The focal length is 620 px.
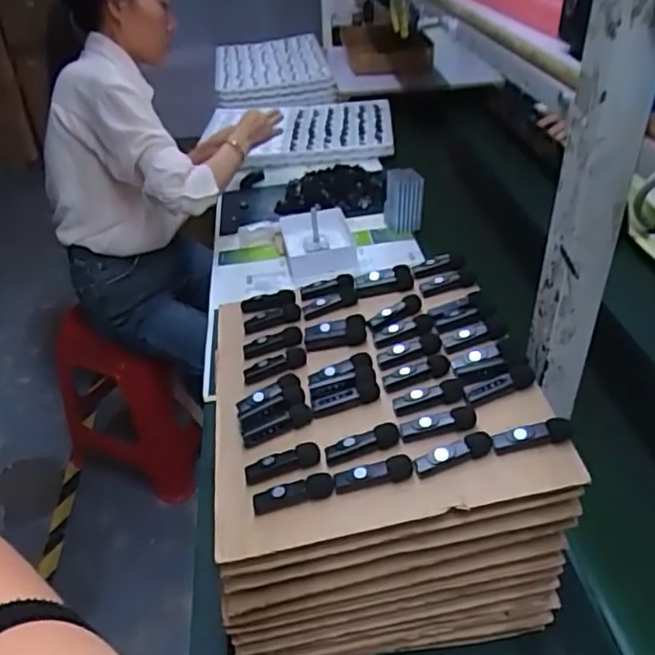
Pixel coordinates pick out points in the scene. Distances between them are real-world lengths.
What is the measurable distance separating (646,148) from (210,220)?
3.525ft

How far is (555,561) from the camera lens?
1.734 ft

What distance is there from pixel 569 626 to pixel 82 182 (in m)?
1.129

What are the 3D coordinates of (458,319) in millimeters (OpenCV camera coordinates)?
(132, -8, 624)

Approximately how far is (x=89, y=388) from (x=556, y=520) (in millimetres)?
1605

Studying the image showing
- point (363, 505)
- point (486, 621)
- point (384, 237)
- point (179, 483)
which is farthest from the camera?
point (179, 483)

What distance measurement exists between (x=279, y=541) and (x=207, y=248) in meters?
1.084

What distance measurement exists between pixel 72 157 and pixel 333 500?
3.291 feet

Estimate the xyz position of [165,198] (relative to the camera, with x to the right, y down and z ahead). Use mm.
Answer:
(-303, -242, 1163)

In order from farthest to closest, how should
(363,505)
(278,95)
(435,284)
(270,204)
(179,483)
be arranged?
(278,95)
(179,483)
(270,204)
(435,284)
(363,505)

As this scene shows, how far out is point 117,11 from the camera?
1225 millimetres

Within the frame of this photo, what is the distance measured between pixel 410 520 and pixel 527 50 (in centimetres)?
46.9

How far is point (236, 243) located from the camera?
126.9 cm

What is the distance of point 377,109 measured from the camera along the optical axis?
5.261 feet

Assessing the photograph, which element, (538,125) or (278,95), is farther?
(278,95)

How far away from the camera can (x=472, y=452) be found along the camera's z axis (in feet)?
1.641

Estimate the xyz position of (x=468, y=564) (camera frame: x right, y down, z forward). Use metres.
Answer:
(0.118, 0.198, 0.519)

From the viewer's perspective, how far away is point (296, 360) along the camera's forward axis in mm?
633

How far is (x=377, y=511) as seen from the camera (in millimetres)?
481

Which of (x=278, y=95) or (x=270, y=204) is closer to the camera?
(x=270, y=204)

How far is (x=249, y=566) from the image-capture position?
1.592 ft

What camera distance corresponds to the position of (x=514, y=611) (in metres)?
0.567

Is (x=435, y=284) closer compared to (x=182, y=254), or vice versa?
(x=435, y=284)
